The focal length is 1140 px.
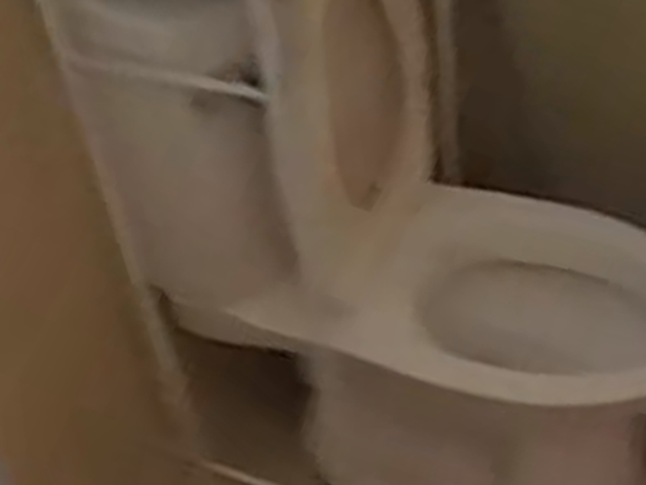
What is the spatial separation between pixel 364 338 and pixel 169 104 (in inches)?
14.40

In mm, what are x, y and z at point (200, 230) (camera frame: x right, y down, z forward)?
(-146, -14, 1408)

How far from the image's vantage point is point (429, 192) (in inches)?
61.19

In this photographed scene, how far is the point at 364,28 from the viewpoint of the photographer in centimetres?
136.7

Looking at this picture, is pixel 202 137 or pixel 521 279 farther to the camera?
pixel 521 279

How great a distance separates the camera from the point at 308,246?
4.746 ft

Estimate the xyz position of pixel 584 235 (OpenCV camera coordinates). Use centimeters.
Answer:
(35.5, -0.9, 152.4)

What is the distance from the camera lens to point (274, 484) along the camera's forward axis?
1559 millimetres

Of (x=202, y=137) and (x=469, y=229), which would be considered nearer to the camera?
(x=202, y=137)

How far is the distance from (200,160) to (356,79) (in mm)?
213

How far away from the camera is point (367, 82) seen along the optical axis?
4.631 ft

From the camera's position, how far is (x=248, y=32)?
1148 millimetres

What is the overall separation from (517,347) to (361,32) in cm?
46.8

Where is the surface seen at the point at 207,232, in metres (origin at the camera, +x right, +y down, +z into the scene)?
(-0.137, -0.013, 1.409)

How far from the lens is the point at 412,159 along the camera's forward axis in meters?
1.516

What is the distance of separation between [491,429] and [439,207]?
312mm

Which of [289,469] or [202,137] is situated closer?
[202,137]

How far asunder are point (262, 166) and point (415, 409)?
408 millimetres

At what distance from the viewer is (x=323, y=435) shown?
158.8cm

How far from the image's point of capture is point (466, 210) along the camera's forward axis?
1.566m

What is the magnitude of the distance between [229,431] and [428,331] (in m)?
0.300
